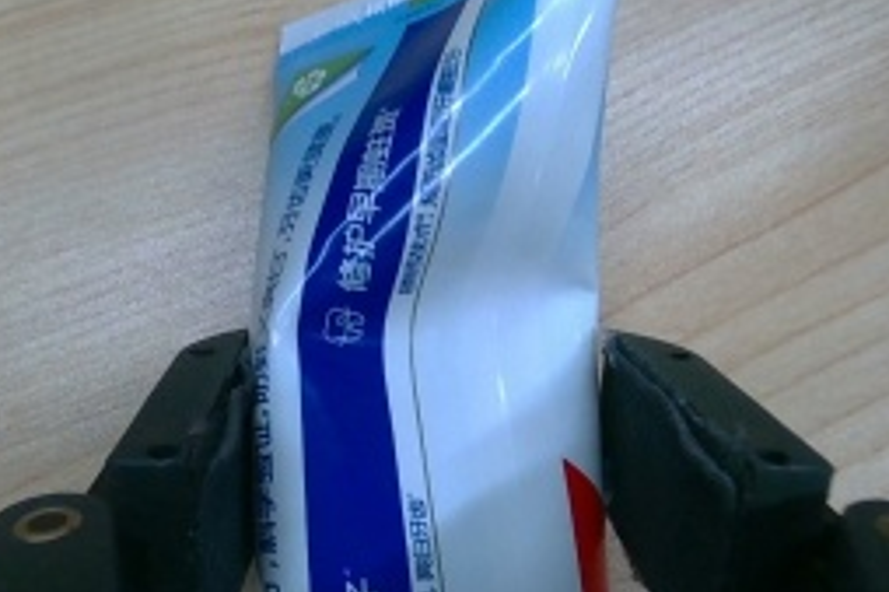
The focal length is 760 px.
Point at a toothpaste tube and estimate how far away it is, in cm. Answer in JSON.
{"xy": [425, 303], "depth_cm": 9.2}
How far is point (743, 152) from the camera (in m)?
0.12
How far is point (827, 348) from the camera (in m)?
0.12
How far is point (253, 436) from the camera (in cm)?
8.3
